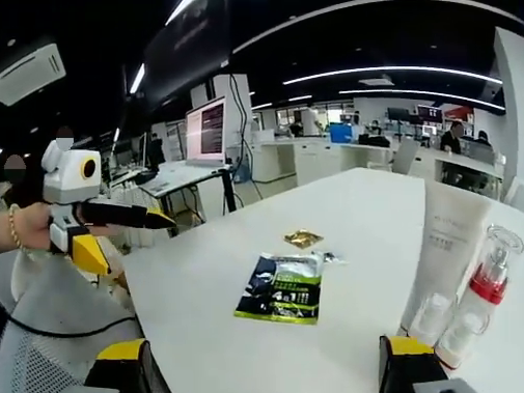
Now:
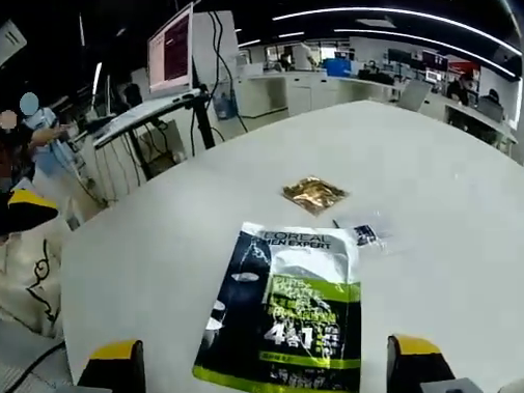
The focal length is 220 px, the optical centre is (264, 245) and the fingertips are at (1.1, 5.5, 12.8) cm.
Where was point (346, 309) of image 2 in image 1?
[313, 286]
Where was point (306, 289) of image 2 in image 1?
[293, 279]
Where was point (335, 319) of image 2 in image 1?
[307, 290]
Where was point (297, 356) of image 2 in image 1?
[287, 303]
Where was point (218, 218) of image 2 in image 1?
[246, 251]
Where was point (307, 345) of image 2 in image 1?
[292, 300]
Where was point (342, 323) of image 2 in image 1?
[311, 291]
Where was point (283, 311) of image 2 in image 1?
[281, 287]
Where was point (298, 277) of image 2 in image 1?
[290, 274]
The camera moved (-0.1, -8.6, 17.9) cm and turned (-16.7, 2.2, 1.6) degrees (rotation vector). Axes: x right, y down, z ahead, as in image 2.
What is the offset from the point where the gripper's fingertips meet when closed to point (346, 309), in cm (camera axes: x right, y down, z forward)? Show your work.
Match in image 1: (313, 286)
Lens distortion: small
Without the rotation = (313, 286) rotated by (16.7, -2.2, -1.6) degrees = (304, 220)
Disparity in y = 220 - 309 = -89 px
Pixels from centre = 220 - 245 = -25 px
Depth = (focal length * move down - pixels from centre * move ahead) / disparity = (220 * (-8.6) - (-25) * 17.9) / (-89) = (-1892 - (-447.5)) / (-89) = -1444.5 / (-89) = 16.2 cm
Right of the camera: about 6.6 cm
Down from the camera: about 5.1 cm
From the fingertips = (right, down, depth) - fingertips = (6.6, 5.1, 16.2) - (1.1, 5.5, 12.8) = (5.5, -0.4, 3.4) cm
Is that point where the fingertips would close? no
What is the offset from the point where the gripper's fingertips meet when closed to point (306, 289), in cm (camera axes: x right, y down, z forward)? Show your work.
Match in image 1: (293, 279)
Lens distortion: small
Without the rotation = (293, 279) rotated by (16.7, -2.2, -1.6) degrees = (284, 214)
Disparity in y = 214 - 289 = -75 px
Pixels from centre = 214 - 245 = -31 px
Depth = (focal length * move down - pixels from centre * move ahead) / disparity = (220 * (-8.6) - (-31) * 17.9) / (-75) = (-1892 - (-554.9)) / (-75) = -1337.1 / (-75) = 17.8 cm
Right of the camera = (x - centre x) * depth / focal length = (306 - 264) * 17.8 / 220 = 3.4 cm
Down from the camera = (y - centre y) * depth / focal length = (289 - 245) * 17.8 / 220 = 3.6 cm
From the fingertips = (right, down, depth) - fingertips = (3.4, 3.6, 17.8) - (1.1, 5.5, 12.8) = (2.3, -1.9, 5.0) cm
Is that point where the fingertips would close? no
